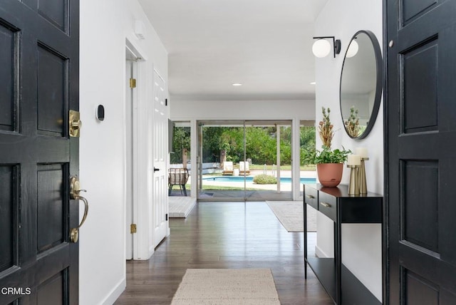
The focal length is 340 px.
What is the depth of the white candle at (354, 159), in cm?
219.1
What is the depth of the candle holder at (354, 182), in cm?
220.3
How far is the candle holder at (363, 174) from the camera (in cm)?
220.1
